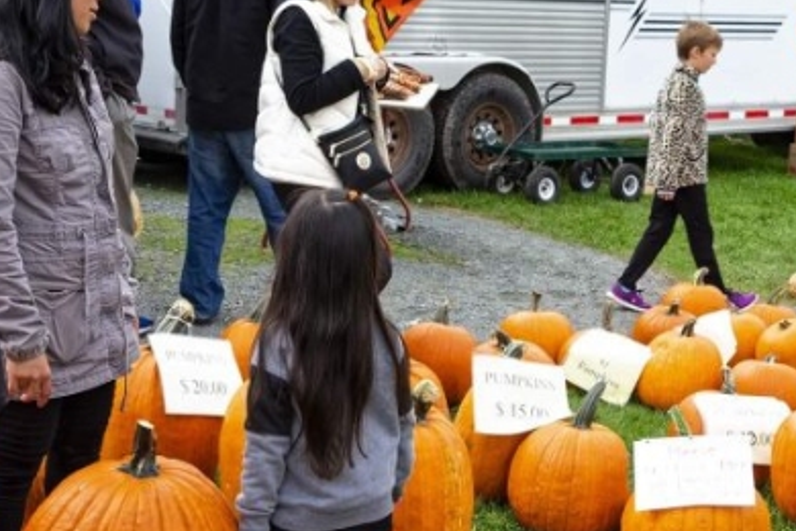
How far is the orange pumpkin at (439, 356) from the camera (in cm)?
552.0
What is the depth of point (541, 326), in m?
6.05
